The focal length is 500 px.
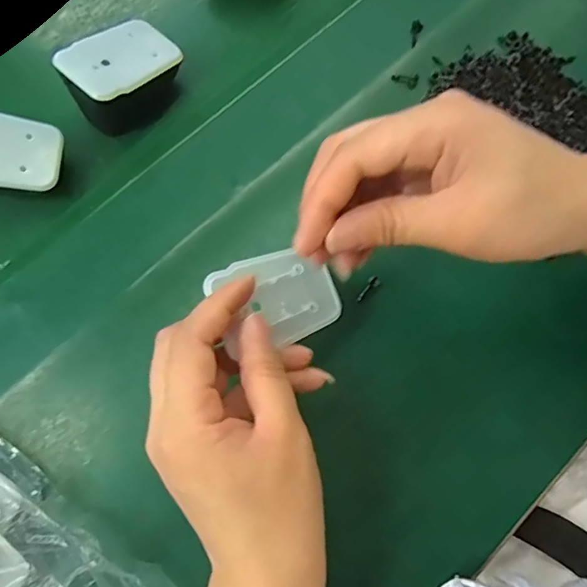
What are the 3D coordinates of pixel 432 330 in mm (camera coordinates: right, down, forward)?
(85, 23, 309)

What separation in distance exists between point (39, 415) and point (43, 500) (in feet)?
0.153

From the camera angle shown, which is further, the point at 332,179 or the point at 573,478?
the point at 573,478

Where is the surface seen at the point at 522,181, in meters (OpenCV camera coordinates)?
(0.084, -0.041, 0.186)

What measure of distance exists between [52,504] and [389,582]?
0.182m

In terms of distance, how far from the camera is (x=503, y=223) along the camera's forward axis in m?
0.192

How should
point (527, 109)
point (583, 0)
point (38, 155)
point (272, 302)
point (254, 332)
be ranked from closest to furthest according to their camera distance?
point (254, 332) → point (272, 302) → point (38, 155) → point (527, 109) → point (583, 0)

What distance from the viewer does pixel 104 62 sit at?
0.291 m

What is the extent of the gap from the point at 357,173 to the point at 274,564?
15.0 centimetres

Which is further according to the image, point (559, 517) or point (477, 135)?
point (559, 517)

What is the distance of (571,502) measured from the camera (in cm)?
29.6

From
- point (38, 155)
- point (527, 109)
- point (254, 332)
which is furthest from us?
point (527, 109)

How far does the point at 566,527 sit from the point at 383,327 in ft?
0.496

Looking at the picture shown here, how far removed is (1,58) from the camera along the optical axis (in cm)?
34.1

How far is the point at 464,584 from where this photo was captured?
24.6 centimetres

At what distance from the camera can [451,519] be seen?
0.288 m

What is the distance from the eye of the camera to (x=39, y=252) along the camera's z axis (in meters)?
0.301

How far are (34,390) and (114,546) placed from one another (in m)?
0.094

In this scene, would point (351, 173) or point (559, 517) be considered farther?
point (559, 517)

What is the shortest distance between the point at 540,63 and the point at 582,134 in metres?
0.057

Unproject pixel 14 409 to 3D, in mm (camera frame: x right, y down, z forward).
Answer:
(-150, 63, 269)

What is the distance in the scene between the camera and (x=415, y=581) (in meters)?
0.274

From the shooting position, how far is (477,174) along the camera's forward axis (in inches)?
7.42
